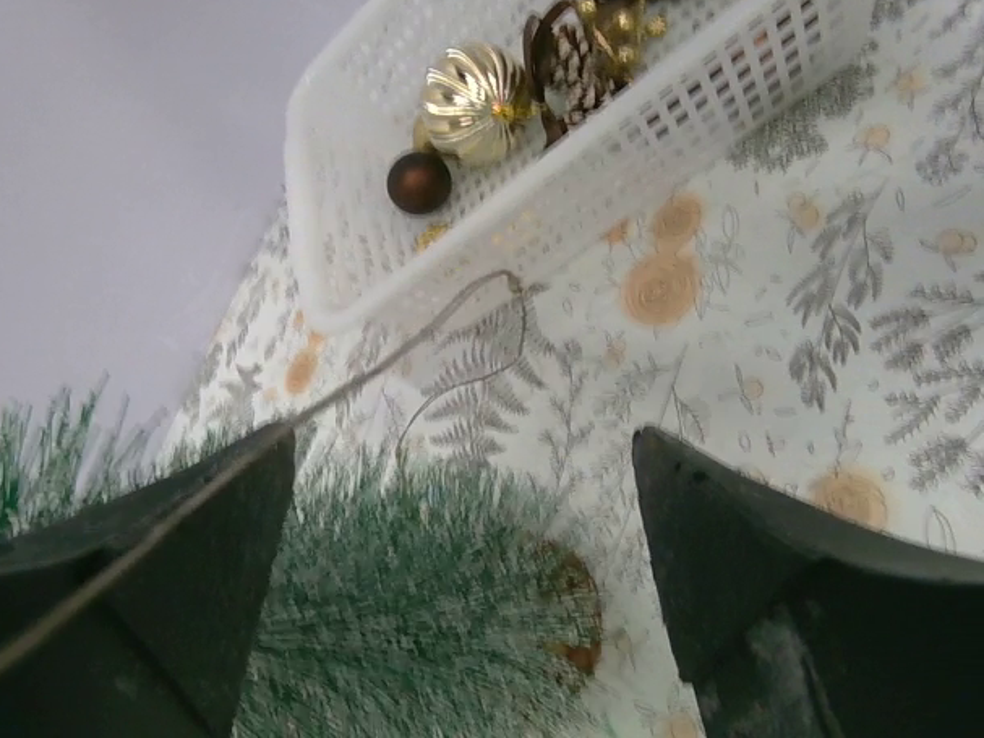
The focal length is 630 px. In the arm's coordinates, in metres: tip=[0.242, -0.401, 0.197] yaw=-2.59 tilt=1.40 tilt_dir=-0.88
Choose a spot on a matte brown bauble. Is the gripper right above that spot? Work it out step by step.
Matte brown bauble: at (420, 177)
Spot straight below the gripper: (716, 554)
Offset right in the picture ≈ -0.146 m
Offset up in the picture ≈ 0.267 m
Picture right, in the arm's axes = (cos(yaw), sin(yaw)) = (cos(-2.59), sin(-2.59)) = (-0.852, -0.524)
Picture up, in the arm's axes = (-sin(yaw), cos(yaw)) = (0.524, -0.852)
Move = offset right · picture right + offset up · picture up = -0.146 · (-0.852, -0.524) + 0.267 · (0.524, -0.852) = (0.264, -0.151) m
Goal = tip + move = (0.242, -0.401) + (0.264, -0.151) = (0.506, -0.552) m
Distance to move = √(0.264² + (-0.151)²) = 0.304 m
Lined up (within 0.02 m)? 0.304 ≥ 0.02, so no
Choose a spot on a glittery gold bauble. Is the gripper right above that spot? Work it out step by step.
Glittery gold bauble: at (477, 98)
Spot straight below the gripper: (716, 554)
Offset right in the picture ≈ -0.077 m
Offset up in the picture ≈ 0.278 m
Picture right, in the arm's axes = (cos(yaw), sin(yaw)) = (cos(-2.59), sin(-2.59)) = (-0.852, -0.524)
Picture up, in the arm's axes = (-sin(yaw), cos(yaw)) = (0.524, -0.852)
Move = offset right · picture right + offset up · picture up = -0.077 · (-0.852, -0.524) + 0.278 · (0.524, -0.852) = (0.211, -0.197) m
Goal = tip + move = (0.242, -0.401) + (0.211, -0.197) = (0.453, -0.598) m
Distance to move = √(0.211² + (-0.197)²) = 0.289 m
Lined up (within 0.02 m)? 0.289 ≥ 0.02, so no
